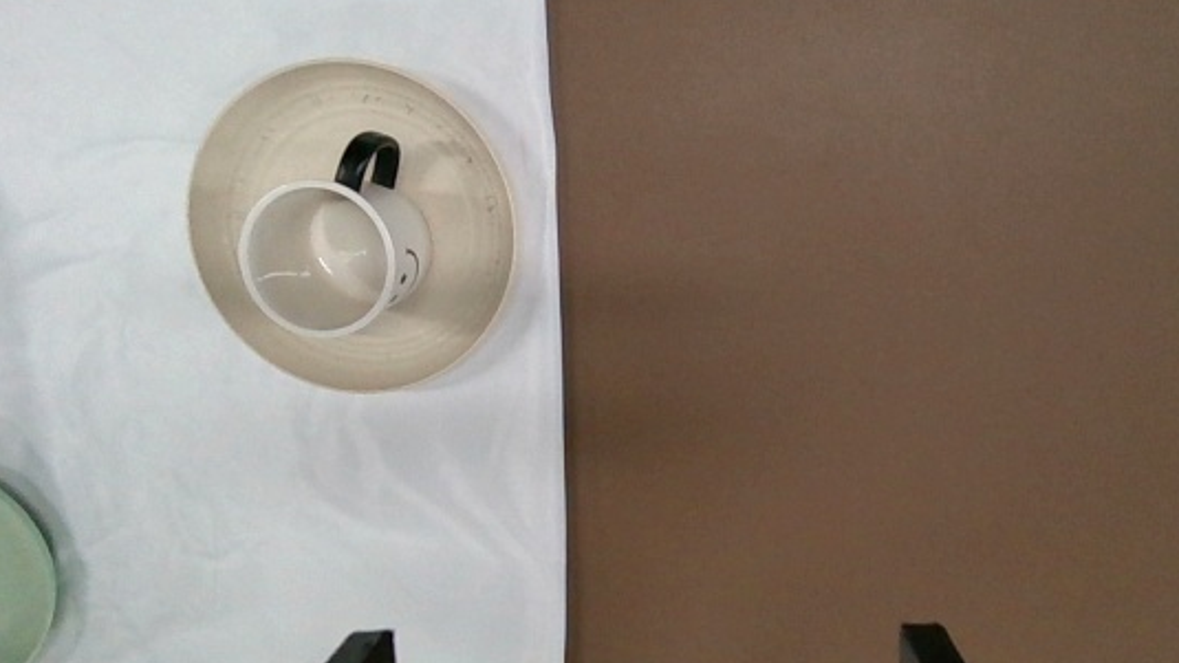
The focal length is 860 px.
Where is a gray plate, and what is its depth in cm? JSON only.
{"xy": [463, 311], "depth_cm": 60.3}
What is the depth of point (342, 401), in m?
0.624
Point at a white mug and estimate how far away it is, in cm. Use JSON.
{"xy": [331, 258], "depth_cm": 59.8}
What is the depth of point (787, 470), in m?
0.635
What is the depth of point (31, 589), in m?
0.650
